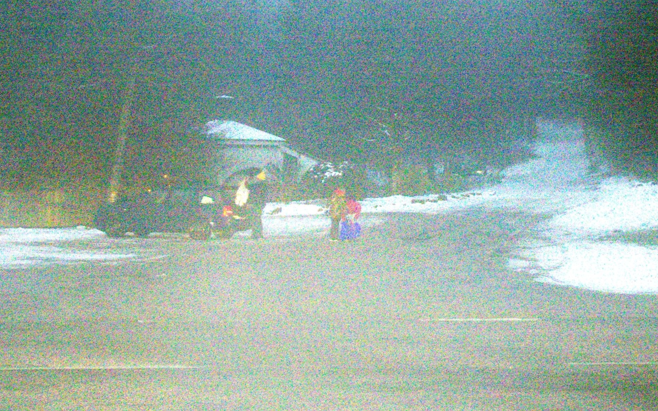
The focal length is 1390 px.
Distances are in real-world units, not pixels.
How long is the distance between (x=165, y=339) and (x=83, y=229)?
27.9 metres

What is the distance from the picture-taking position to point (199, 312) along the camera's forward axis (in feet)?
52.2

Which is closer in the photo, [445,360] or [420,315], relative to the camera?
[445,360]

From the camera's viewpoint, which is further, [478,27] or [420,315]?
[478,27]

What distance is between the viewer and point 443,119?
67897 mm

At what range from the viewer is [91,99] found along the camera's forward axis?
4463 cm

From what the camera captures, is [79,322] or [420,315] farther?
[420,315]

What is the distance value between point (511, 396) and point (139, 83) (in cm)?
3287

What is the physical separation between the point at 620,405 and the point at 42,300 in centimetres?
1018

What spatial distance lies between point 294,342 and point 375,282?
8.79m

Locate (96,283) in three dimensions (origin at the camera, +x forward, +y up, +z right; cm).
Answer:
(2075, -116, -347)

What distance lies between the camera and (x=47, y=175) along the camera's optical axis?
4096cm

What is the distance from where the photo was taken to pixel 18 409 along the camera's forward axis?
363 inches

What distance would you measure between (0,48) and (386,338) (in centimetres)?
2666

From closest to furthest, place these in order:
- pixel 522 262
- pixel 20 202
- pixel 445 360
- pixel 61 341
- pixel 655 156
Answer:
pixel 445 360, pixel 61 341, pixel 522 262, pixel 655 156, pixel 20 202

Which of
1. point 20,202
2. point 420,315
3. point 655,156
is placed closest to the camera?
point 420,315

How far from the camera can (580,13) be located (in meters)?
38.5

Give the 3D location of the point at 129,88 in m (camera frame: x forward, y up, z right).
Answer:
(43.59, 3.66, -6.25)

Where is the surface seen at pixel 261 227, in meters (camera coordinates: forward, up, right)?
(36.92, -0.58, -1.78)

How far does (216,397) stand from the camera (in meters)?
9.56

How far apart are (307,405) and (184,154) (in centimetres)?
3350

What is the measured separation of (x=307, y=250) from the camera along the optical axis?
31478 millimetres

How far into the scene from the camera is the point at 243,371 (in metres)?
11.0
